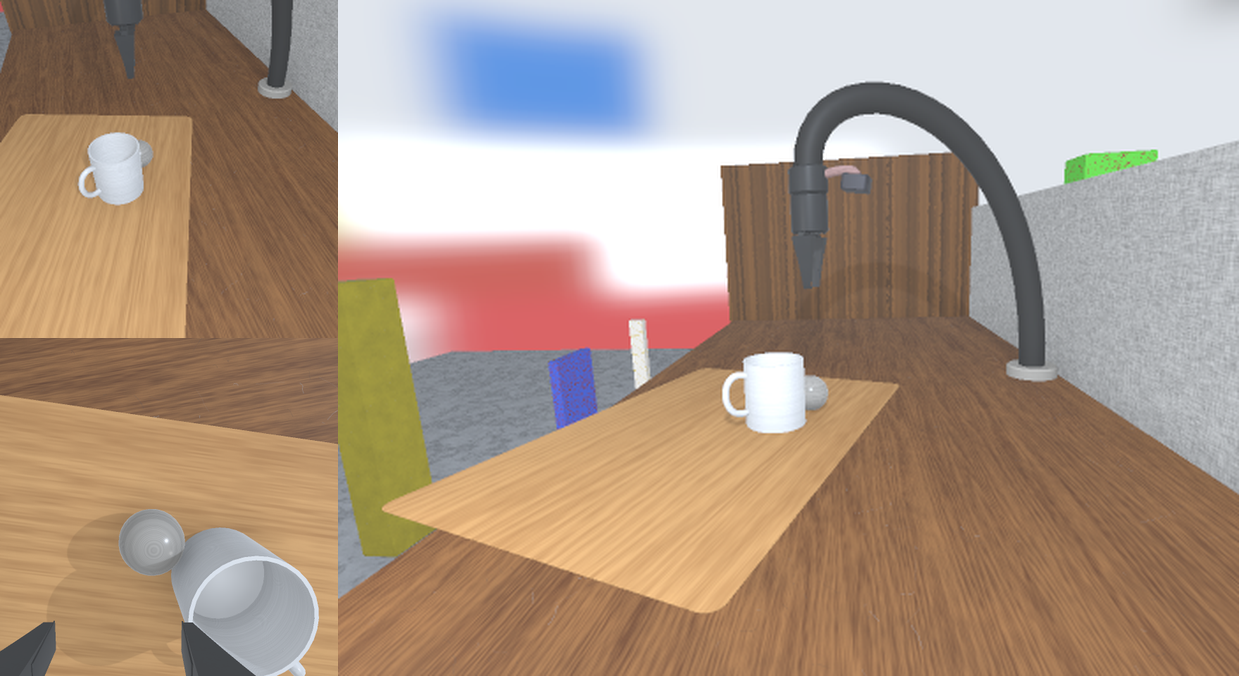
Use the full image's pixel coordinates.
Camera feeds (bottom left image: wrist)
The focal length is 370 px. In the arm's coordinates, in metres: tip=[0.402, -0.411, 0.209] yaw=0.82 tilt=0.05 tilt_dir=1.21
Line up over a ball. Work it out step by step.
Ball: at (151, 542)
Where the gripper would land: (122, 544)
Offset right in the picture ≈ 0.023 m
Offset up in the picture ≈ 0.005 m
Picture right, in the arm's axes = (cos(yaw), sin(yaw)) = (cos(0.82), sin(0.82)) = (0.682, 0.731)
Picture up, in the arm's axes = (-sin(yaw), cos(yaw)) = (-0.731, 0.682)
Move = offset right · picture right + offset up · picture up = 0.023 · (0.682, 0.731) + 0.005 · (-0.731, 0.682) = (0.012, 0.020) m
Goal = tip + move = (0.402, -0.411) + (0.012, 0.020) = (0.414, -0.391) m
Length of the move = √(0.012² + 0.020²) = 0.023 m
Lined up before the move (within 0.02 m)? 0.023 ≥ 0.02, so no
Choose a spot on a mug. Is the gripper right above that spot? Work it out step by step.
Mug: at (246, 600)
Where the gripper would land: (122, 544)
Offset right in the picture ≈ 0.118 m
Offset up in the picture ≈ -0.065 m
Picture right, in the arm's axes = (cos(yaw), sin(yaw)) = (cos(0.82), sin(0.82)) = (0.682, 0.731)
Picture up, in the arm's axes = (-sin(yaw), cos(yaw)) = (-0.731, 0.682)
Move = offset right · picture right + offset up · picture up = 0.118 · (0.682, 0.731) + (-0.065) · (-0.731, 0.682) = (0.128, 0.042) m
Goal = tip + move = (0.402, -0.411) + (0.128, 0.042) = (0.530, -0.369) m
Length of the move = √(0.128² + 0.042²) = 0.135 m
Lined up (within 0.02 m)? 0.135 ≥ 0.02, so no
